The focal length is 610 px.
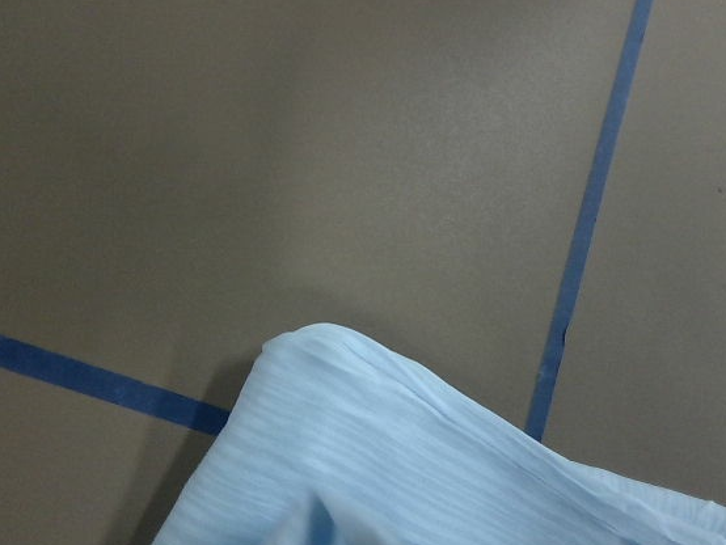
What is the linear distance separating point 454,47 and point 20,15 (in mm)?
169

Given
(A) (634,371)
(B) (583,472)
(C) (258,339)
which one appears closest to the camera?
(C) (258,339)

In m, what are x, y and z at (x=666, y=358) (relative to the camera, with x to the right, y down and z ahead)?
(0.142, 0.040, 0.288)

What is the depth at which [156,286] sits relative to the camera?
21.2cm

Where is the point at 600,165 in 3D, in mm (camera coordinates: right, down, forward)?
(112, -50, 288)

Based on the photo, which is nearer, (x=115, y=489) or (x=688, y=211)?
(x=115, y=489)

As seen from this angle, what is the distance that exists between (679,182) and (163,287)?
0.249 metres

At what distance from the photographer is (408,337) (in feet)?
0.794

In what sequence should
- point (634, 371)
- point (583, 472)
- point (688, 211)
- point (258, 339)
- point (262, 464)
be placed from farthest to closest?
1. point (688, 211)
2. point (634, 371)
3. point (583, 472)
4. point (258, 339)
5. point (262, 464)

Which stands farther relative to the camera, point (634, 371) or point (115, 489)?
point (634, 371)

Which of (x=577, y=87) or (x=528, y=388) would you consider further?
(x=577, y=87)

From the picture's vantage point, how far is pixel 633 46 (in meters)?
0.300

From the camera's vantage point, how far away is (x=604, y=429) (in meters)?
0.270

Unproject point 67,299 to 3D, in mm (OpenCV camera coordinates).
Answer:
(-98, 9, 202)

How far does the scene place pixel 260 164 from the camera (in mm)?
231

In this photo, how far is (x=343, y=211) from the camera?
9.43 inches

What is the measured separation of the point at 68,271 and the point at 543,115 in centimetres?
20.9

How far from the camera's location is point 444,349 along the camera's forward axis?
24.7 centimetres

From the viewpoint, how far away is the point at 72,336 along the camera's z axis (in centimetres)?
20.1

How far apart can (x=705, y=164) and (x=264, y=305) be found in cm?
23.6

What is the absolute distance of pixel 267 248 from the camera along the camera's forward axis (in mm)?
227

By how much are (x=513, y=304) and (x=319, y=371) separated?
0.097 m

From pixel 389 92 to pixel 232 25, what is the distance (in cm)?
6.8
